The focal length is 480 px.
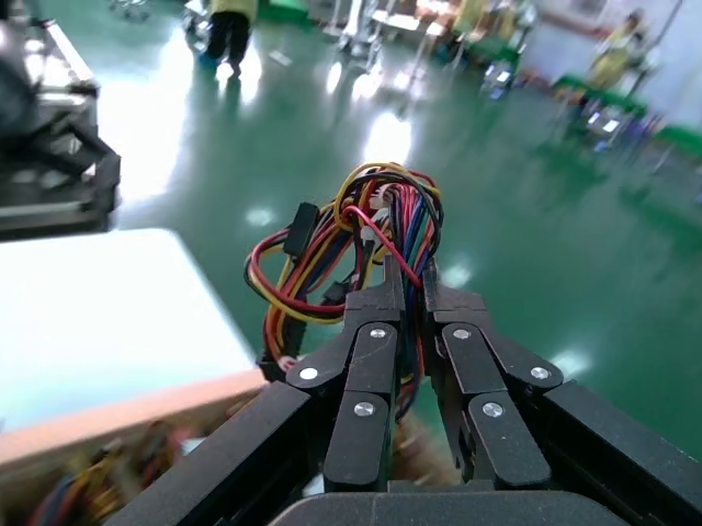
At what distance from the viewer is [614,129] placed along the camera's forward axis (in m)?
4.908

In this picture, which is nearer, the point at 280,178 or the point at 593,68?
the point at 280,178

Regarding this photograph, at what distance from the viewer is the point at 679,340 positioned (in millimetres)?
2443

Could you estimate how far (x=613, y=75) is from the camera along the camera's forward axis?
4791 millimetres

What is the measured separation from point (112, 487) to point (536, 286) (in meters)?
2.479

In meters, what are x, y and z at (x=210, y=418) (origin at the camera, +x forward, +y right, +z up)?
(0.486, -0.141, -0.156)

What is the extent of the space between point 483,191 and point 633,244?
44.78 inches

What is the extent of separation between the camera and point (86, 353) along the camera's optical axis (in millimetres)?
804

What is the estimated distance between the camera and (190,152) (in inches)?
109.66

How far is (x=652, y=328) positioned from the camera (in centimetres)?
248.9

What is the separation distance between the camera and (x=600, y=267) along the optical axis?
2911mm

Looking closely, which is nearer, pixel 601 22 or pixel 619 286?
pixel 619 286

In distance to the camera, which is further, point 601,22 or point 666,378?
point 601,22

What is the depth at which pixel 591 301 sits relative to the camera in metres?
2.575

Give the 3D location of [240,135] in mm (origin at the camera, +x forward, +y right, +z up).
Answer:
(3149, -709, 827)

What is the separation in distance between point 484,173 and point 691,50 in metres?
2.617

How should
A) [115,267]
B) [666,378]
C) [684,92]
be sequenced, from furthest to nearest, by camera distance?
[684,92]
[666,378]
[115,267]

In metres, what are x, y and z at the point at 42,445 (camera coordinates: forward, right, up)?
(0.429, -0.269, -0.160)

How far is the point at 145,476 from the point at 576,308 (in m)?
2.469

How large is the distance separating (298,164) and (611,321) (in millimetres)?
2010

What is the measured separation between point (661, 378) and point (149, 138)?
117.37 inches

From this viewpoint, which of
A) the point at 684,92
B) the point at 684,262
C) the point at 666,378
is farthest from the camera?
the point at 684,92

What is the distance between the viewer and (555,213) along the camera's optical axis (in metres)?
3.419
